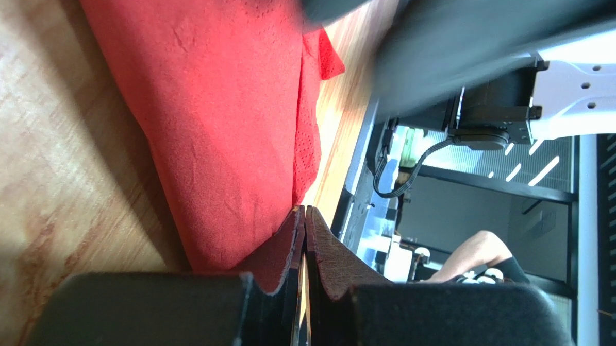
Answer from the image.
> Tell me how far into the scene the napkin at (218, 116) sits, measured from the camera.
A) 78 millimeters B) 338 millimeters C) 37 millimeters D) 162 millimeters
A
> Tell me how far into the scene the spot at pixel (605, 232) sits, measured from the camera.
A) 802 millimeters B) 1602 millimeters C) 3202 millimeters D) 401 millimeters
C
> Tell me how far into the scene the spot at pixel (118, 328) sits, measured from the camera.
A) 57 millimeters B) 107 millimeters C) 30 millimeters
C
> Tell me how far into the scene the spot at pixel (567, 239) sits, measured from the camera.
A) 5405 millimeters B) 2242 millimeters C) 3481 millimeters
C
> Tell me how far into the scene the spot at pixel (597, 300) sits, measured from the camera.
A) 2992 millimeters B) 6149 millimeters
A
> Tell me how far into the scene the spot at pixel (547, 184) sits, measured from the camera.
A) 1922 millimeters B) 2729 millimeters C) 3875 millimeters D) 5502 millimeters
C
